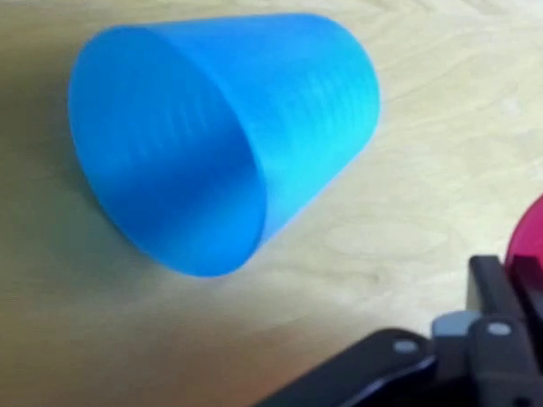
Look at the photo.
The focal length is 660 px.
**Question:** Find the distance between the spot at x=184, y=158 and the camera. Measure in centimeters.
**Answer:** Close to 22.2 centimeters.

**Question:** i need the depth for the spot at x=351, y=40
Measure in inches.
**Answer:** It's 9.2 inches away.

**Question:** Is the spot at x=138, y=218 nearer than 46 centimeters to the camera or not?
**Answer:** Yes.

